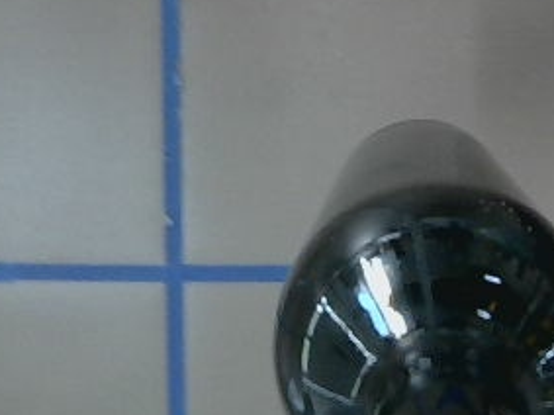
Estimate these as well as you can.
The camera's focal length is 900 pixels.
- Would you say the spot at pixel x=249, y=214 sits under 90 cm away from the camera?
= yes
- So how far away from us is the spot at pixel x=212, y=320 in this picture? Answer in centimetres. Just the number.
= 50.8
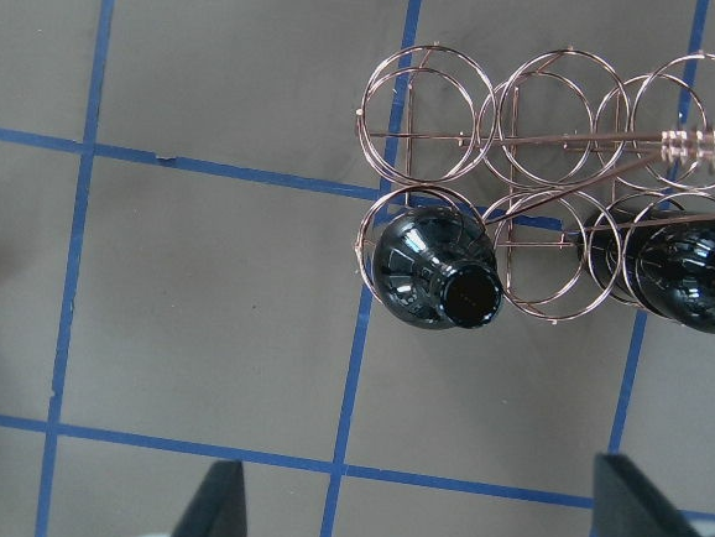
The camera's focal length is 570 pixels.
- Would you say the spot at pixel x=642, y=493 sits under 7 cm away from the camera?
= no
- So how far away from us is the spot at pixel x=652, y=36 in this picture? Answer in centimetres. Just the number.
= 45.9
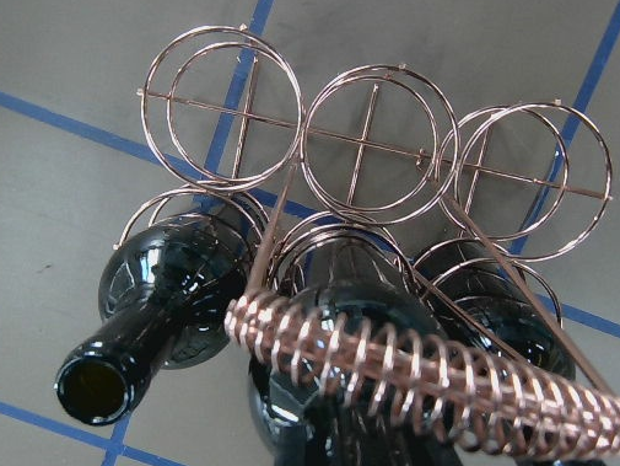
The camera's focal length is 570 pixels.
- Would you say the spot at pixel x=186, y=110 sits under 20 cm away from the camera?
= no
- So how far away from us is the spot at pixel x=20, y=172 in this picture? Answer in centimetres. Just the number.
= 42.7
